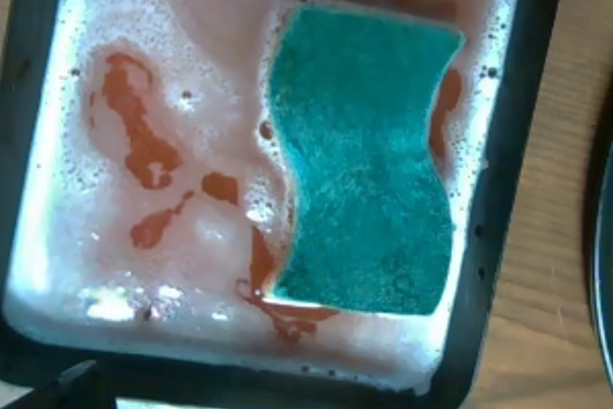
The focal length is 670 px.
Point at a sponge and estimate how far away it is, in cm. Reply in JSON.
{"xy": [368, 162], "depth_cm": 27.1}
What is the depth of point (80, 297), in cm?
25.7
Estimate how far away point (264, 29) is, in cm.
26.0
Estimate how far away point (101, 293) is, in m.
0.258
